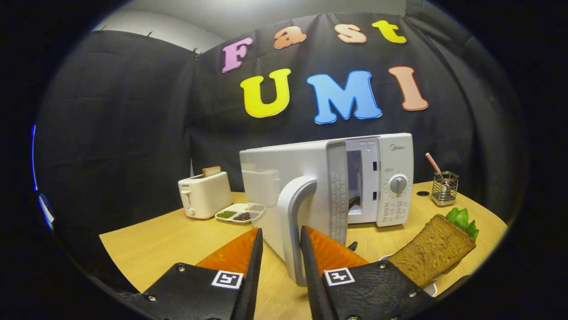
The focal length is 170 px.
- Tell me if the spot at (230, 238) is farther away than the spot at (220, 265). Return a boolean.
= True
- Tell me if the wooden table located at (152, 244) is farther away than the spot at (198, 52). Return a boolean.
= False
- Tell me if the white toaster located at (203, 194) is farther away than the white microwave located at (393, 148). Return a boolean.
= True
- Tell me if the spot at (237, 146) is farther away than the spot at (353, 228). Return a boolean.
= True
